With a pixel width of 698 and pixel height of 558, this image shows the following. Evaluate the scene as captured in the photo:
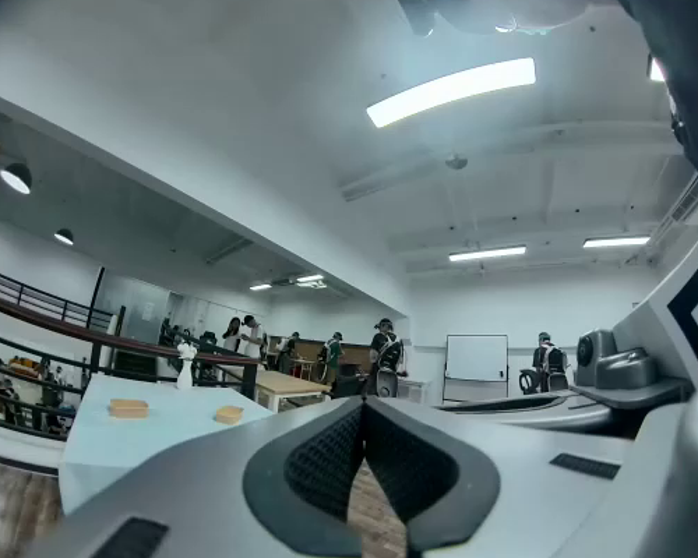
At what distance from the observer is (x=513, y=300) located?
143.53 inches

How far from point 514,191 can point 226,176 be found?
3.598 meters

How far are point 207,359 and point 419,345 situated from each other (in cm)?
413.4

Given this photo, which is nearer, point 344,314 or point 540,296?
point 540,296

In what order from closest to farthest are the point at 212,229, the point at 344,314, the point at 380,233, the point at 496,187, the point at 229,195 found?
the point at 229,195 → the point at 496,187 → the point at 380,233 → the point at 212,229 → the point at 344,314

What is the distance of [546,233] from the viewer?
2.880m

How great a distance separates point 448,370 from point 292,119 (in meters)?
4.912

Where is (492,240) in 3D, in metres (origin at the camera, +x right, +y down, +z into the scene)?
(2.668, -0.759, 3.496)

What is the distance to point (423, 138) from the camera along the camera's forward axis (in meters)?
2.184

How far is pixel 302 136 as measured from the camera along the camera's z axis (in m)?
2.382

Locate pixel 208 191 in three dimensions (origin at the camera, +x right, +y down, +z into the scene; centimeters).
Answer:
(-120.7, -76.6, 160.1)

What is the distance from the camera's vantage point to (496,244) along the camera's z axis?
3.549 m

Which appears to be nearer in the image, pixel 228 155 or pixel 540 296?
pixel 228 155

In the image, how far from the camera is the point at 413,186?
2868 millimetres

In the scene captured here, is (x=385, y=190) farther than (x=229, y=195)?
Yes

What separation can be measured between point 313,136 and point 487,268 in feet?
13.591

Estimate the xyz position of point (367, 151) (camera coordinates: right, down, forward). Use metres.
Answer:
(0.227, -1.636, 2.502)

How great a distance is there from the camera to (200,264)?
19.931 ft

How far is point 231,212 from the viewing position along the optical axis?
176.7 cm

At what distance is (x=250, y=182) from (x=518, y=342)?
4974 millimetres

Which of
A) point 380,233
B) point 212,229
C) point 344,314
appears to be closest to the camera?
point 380,233

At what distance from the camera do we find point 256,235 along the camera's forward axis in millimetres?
2003

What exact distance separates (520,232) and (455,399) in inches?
134.99
